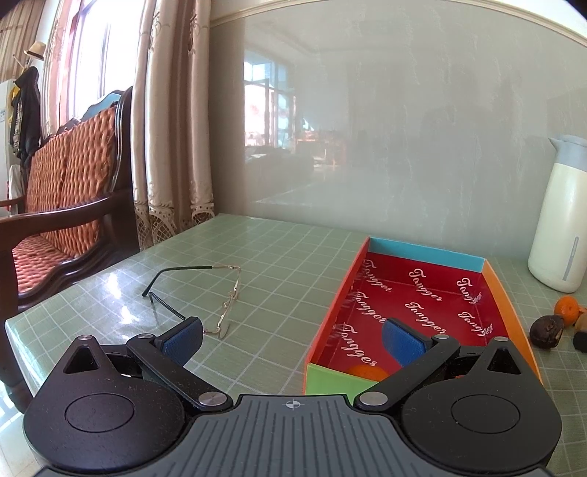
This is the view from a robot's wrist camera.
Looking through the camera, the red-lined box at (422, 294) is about 0.312 m away.
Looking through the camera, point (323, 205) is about 0.576 m away.
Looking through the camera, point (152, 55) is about 0.436 m away.
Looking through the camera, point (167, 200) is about 0.581 m away.
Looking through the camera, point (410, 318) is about 0.270 m away.
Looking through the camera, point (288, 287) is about 0.331 m away.
